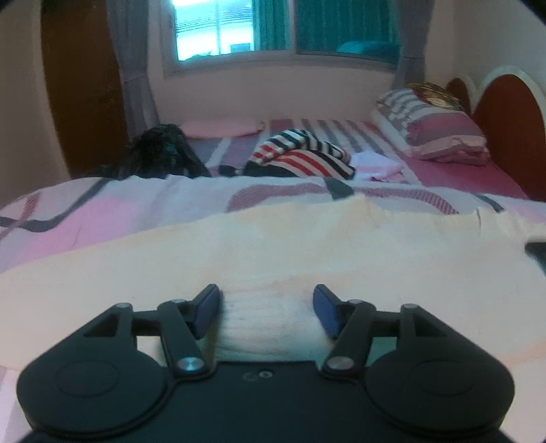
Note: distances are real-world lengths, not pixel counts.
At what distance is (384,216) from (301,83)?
5.151ft

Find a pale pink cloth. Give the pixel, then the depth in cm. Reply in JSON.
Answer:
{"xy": [375, 165], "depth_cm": 86.1}

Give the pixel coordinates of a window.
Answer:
(283, 30)

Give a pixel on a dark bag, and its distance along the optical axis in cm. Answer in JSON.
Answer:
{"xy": [160, 153], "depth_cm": 61.5}

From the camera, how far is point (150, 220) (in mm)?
228

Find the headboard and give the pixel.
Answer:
(508, 125)

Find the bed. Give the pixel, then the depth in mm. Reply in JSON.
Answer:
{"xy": [102, 211], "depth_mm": 245}

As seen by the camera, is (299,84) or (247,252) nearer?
(247,252)

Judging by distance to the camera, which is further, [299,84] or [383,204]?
[299,84]

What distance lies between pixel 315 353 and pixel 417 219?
17.0 cm

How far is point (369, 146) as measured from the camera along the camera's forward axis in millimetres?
1144

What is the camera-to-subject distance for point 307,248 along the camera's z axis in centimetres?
19.0

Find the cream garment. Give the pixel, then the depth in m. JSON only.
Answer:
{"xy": [273, 245], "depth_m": 0.195}

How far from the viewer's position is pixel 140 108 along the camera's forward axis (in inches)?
55.25

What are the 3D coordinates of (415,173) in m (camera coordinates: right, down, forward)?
(0.611, -0.244, 0.908)

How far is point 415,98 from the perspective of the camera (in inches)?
42.28

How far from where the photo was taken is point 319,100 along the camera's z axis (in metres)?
1.514

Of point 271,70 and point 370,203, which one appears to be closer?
point 370,203

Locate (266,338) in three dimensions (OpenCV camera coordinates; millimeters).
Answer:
(-1, 59, 134)

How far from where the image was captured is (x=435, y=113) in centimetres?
94.8

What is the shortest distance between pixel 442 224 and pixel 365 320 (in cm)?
18.7

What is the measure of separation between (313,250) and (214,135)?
131.9cm

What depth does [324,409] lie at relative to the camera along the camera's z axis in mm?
45
